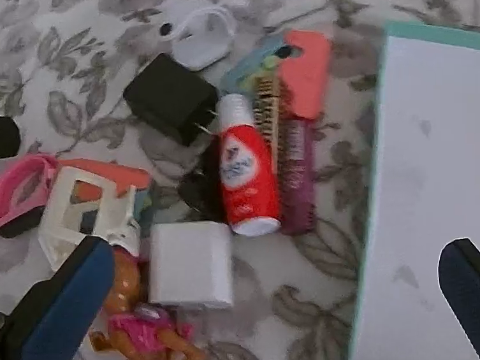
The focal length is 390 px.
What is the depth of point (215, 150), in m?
0.205
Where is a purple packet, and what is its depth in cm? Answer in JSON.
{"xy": [296, 180], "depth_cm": 21.9}
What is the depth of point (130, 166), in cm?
24.4
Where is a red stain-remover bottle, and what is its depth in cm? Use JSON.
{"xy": [247, 177], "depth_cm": 18.2}
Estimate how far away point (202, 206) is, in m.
0.195
